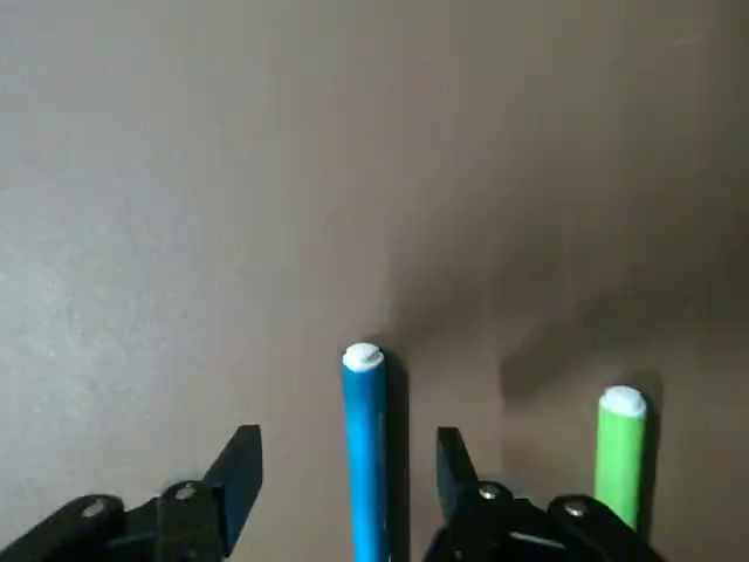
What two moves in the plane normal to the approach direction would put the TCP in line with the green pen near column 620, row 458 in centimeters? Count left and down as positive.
-10, 1

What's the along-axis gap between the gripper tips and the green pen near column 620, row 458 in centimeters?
1

